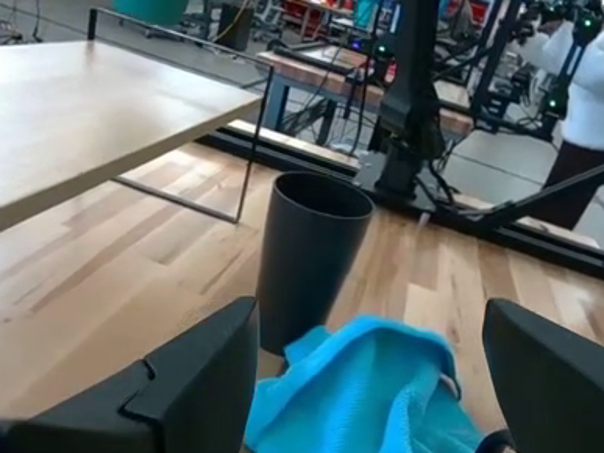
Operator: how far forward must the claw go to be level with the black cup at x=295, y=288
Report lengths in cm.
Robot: 24.7
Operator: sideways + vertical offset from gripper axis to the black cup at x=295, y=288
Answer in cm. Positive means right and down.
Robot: [-4.1, 11.1]
